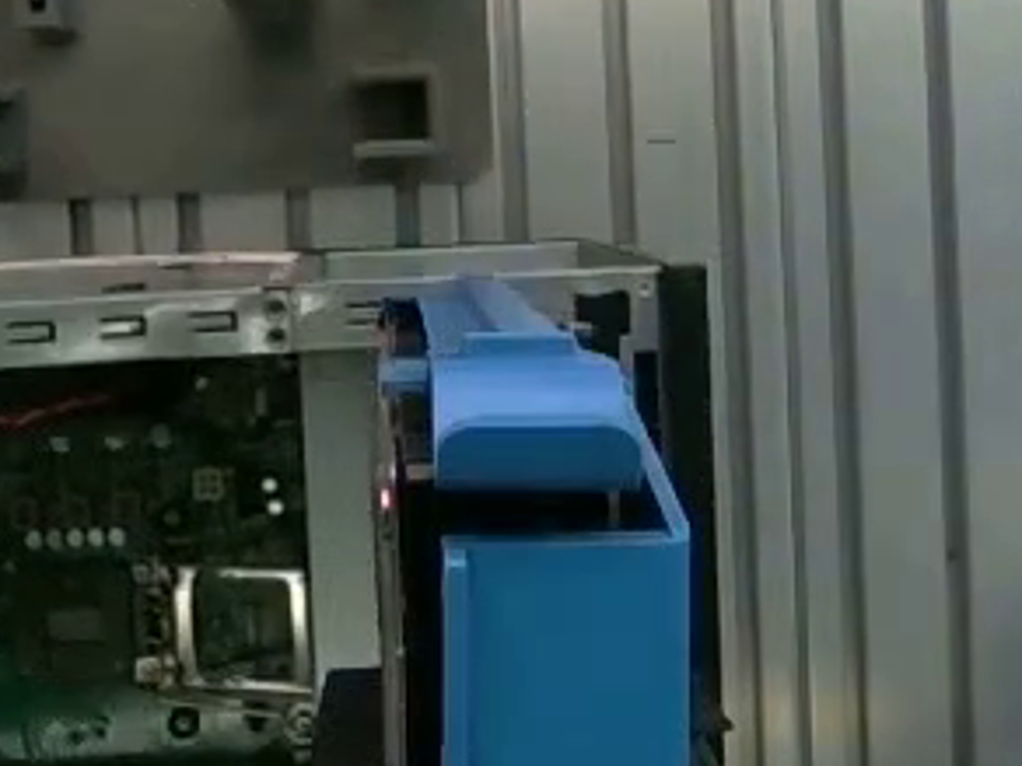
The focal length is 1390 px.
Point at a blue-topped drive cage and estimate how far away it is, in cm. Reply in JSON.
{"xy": [537, 484], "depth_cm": 11.3}
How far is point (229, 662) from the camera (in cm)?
49.1
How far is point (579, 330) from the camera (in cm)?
33.9
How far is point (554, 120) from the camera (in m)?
0.513
